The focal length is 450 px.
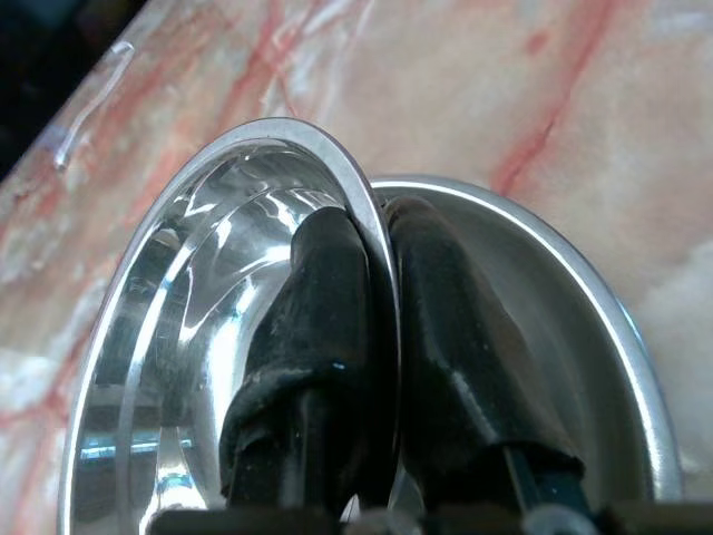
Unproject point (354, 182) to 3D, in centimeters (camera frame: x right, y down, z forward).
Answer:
(0.0, -1.5, 8.6)

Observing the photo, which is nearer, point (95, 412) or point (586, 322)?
point (586, 322)

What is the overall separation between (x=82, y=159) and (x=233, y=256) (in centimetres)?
45.6

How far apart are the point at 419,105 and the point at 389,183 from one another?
0.232 ft

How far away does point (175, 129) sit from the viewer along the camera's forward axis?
1.319 ft

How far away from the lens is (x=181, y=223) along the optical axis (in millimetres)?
166

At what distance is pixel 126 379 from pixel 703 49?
0.802ft

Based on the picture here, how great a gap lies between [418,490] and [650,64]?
0.591ft

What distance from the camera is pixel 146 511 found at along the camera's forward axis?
0.156m

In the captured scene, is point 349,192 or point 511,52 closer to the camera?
point 349,192

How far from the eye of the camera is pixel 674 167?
0.145 m

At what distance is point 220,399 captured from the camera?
0.164 meters

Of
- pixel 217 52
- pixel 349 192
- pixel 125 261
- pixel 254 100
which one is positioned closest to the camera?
pixel 349 192

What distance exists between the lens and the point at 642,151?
0.502 feet

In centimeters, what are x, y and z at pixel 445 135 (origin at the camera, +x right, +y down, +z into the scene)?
(4.3, -5.7, 20.9)

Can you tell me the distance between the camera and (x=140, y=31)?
662mm

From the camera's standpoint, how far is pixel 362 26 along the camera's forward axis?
0.300m

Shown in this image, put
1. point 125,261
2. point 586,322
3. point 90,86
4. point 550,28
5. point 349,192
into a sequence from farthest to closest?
point 90,86 > point 550,28 > point 125,261 > point 586,322 > point 349,192

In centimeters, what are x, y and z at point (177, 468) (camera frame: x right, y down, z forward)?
(-6.3, 7.6, 16.1)

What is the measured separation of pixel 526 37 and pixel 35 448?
1.193 feet

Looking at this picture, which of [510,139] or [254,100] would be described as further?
[254,100]

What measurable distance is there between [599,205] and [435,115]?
9.6 cm

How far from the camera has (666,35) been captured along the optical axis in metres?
0.169
